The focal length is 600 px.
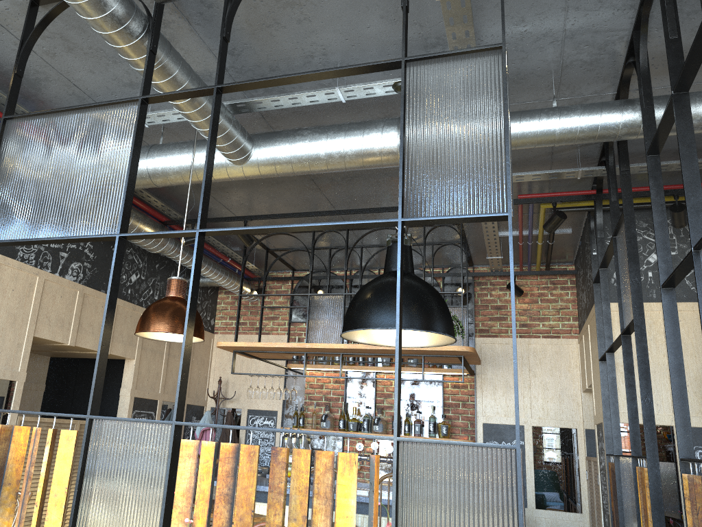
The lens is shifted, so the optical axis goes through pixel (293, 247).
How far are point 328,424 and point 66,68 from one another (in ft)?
15.2

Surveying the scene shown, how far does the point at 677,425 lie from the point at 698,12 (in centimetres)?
179

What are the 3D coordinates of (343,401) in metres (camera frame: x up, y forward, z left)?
(-1.70, 6.66, -0.56)

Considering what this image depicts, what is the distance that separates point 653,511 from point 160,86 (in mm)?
3037

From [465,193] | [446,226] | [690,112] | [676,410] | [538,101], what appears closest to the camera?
[465,193]

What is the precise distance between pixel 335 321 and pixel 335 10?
10.7 feet

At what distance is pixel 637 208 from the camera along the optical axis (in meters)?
4.74

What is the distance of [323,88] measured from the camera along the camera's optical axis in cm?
326

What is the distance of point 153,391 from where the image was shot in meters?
6.27

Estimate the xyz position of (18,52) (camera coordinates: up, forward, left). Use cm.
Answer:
(91, 281, 128)

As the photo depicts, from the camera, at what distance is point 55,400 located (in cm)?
704

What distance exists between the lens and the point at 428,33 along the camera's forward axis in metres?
2.95

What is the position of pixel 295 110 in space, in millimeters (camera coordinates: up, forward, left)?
(849, 3747, -11)

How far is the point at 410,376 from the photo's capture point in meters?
6.59

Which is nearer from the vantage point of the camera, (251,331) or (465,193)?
(465,193)

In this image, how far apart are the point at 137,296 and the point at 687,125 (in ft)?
16.5

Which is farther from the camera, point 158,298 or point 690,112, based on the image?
point 158,298

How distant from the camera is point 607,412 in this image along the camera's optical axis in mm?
4369

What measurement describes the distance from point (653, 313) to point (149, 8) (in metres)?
4.05

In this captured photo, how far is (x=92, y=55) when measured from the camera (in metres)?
3.32

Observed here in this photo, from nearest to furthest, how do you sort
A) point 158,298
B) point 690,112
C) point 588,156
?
point 690,112 < point 588,156 < point 158,298

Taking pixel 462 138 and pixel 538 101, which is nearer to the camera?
pixel 462 138

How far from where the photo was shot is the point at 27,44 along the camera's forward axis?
2828mm
